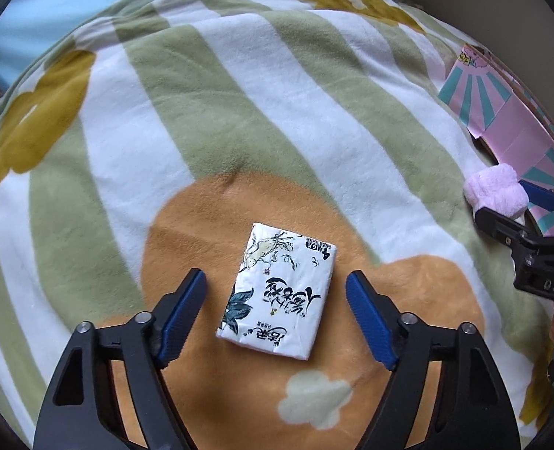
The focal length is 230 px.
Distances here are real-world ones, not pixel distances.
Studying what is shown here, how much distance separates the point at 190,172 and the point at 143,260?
0.06 metres

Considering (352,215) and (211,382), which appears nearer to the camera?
(211,382)

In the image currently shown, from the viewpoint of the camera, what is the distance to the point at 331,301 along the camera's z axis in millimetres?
127

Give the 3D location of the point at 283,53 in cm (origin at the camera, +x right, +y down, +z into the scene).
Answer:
(0.7, -16.4, 17.2)

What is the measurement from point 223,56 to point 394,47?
222 mm

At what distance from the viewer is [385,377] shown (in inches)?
4.37

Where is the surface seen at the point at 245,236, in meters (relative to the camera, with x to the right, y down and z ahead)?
(-0.018, 0.007, 0.132)

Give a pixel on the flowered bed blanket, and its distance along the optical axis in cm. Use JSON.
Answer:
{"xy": [240, 99], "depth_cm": 15.8}

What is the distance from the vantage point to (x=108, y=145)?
5.02 inches

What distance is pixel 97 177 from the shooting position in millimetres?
120

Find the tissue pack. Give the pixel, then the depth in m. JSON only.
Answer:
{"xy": [279, 296], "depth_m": 0.105}

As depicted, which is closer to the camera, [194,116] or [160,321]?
[160,321]

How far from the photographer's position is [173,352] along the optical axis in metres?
0.07

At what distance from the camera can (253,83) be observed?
163 mm

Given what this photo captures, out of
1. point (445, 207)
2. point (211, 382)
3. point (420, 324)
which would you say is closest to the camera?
point (420, 324)

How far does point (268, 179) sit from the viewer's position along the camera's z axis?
0.470 feet

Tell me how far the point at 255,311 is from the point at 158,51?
0.23 meters

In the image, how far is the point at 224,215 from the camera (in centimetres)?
13.2

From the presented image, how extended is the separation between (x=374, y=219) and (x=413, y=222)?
1.40 inches
